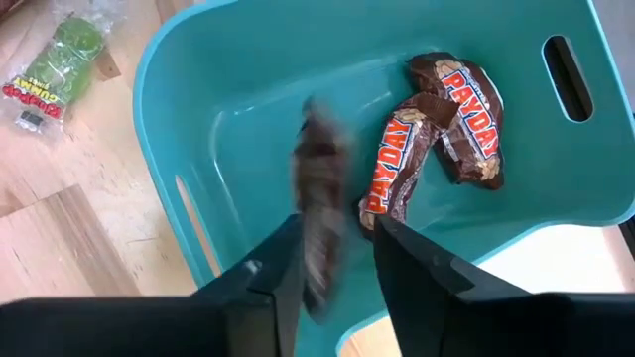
1. Looking through the wrist camera, on which side of the gripper would you not find the dark brown candy bar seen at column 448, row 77: left or right?
left
2. Would the dark brown candy bar have to move rightward in the picture to reach its centre?
no
